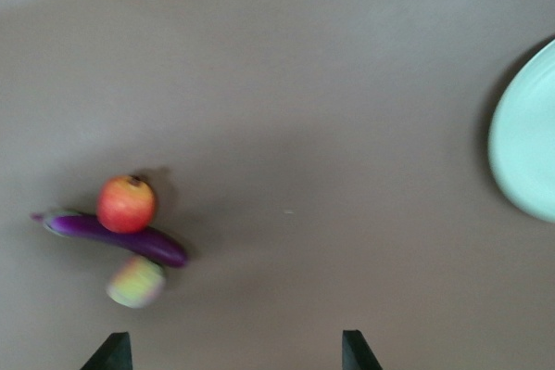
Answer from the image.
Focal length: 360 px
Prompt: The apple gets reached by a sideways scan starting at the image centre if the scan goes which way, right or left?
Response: left

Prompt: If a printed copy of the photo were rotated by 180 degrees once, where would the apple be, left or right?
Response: right

